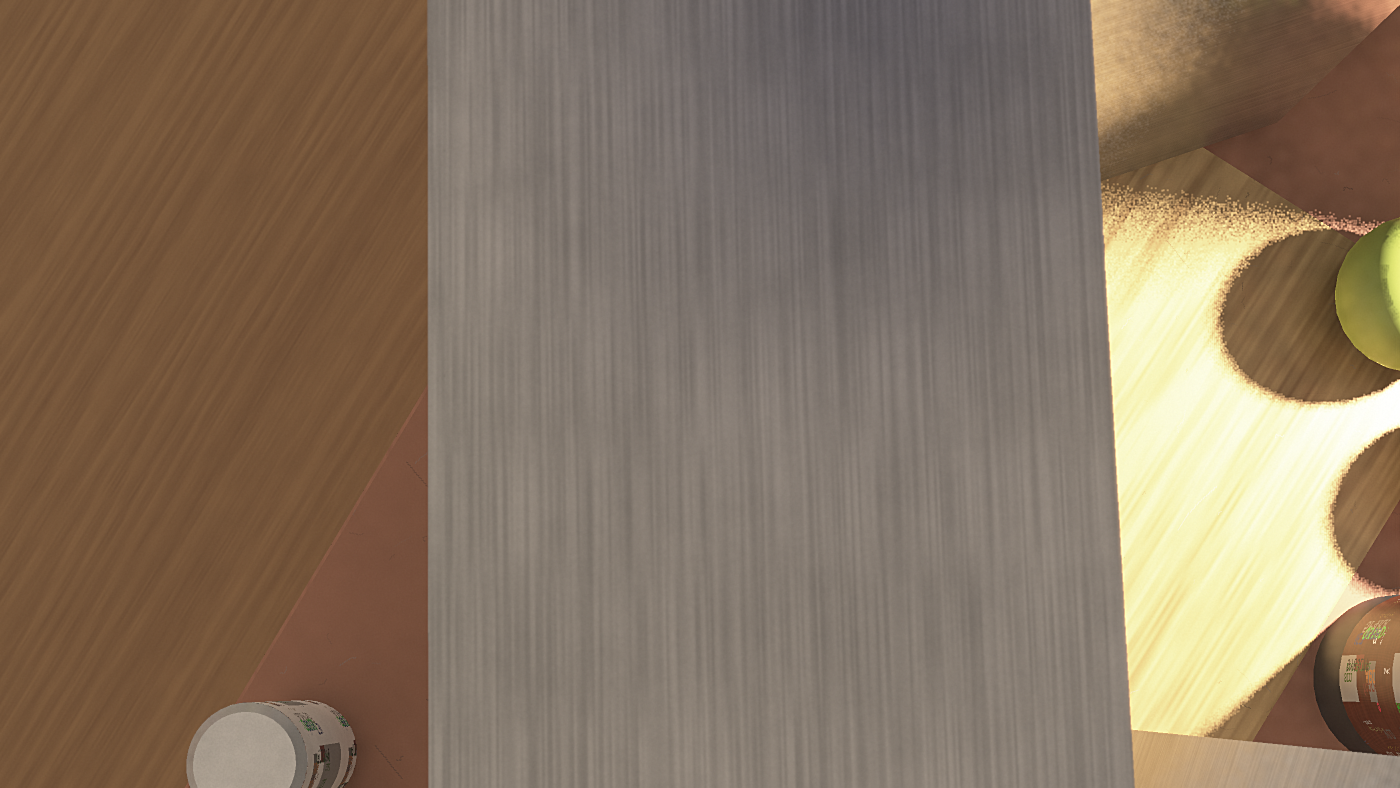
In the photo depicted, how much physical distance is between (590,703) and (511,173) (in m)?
0.129

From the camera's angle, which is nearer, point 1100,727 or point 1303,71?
point 1100,727

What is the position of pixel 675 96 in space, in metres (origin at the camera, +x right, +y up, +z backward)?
(-0.006, 0.073, -0.465)

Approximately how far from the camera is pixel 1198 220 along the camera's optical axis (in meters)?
1.007

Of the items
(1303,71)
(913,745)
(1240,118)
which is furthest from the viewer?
(1240,118)

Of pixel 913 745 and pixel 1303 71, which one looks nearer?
pixel 913 745

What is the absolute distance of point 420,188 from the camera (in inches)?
65.40

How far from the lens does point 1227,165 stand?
3.318 feet

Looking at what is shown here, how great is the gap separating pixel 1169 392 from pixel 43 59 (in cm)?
111.2

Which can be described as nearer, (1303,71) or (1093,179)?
(1093,179)

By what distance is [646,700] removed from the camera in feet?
1.454

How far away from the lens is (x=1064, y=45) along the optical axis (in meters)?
0.468

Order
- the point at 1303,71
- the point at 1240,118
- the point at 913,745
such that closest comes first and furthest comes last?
1. the point at 913,745
2. the point at 1303,71
3. the point at 1240,118

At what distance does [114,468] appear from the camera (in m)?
1.623

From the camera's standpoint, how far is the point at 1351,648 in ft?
3.028

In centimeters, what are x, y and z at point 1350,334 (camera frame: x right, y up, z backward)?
(33.0, 3.0, -96.4)

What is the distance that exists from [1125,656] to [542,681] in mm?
137

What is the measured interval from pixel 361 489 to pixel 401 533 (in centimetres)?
65.5

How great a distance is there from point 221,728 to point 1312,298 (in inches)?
23.31

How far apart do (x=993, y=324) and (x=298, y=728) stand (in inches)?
19.08

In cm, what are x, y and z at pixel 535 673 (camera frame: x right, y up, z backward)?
(-3.8, -6.5, -44.4)

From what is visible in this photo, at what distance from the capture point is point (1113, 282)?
1.001 m

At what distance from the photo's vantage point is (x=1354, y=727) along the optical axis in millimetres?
927
